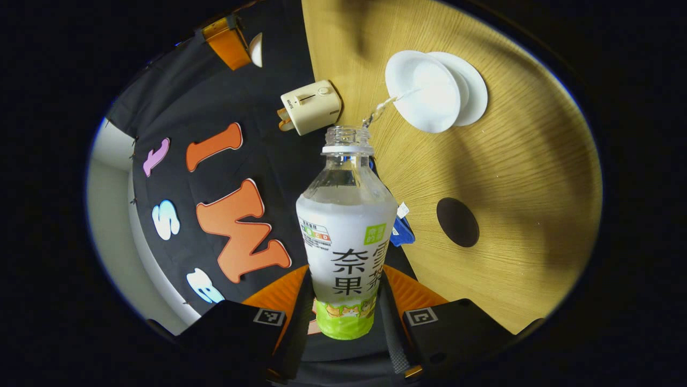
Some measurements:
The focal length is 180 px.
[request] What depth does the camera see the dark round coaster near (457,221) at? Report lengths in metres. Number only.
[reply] 0.251
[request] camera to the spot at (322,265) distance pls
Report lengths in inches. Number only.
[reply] 3.5
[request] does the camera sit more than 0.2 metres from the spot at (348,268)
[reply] No.
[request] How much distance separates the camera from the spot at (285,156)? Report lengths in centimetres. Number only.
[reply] 59.0
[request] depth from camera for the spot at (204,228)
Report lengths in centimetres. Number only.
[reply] 48.5
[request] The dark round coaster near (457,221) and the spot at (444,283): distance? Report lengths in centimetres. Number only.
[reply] 27.9
